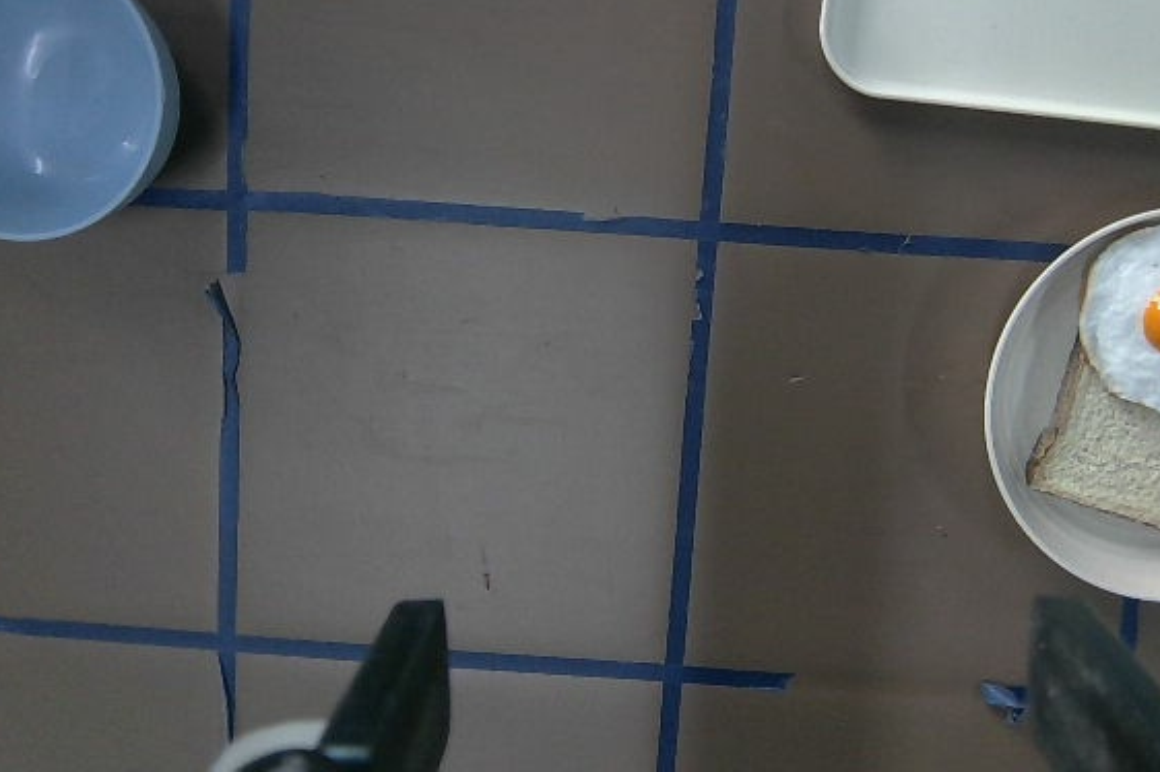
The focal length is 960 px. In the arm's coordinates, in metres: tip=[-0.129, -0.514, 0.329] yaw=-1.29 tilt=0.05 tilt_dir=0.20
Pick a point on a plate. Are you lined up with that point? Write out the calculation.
Plate: pixel (1125, 556)
Spot straight below the gripper: (682, 351)
Error right in the picture ~ 0.224 m
Error up in the picture ~ -0.108 m
Picture right, in the arm's axes = (cos(yaw), sin(yaw)) = (cos(-1.29), sin(-1.29)) = (0.277, -0.961)
Picture up, in the arm's axes = (-sin(yaw), cos(yaw)) = (0.961, 0.277)
Move = error right * picture right + error up * picture up = 0.224 * (0.277, -0.961) + (-0.108) * (0.961, 0.277) = (-0.042, -0.245) m
Goal = tip + move = (-0.129, -0.514) + (-0.042, -0.245) = (-0.171, -0.759) m
Length of the move = sqrt((-0.042)**2 + (-0.245)**2) = 0.249 m
Lined up (within 0.02 m)? 0.249 >= 0.02, so no
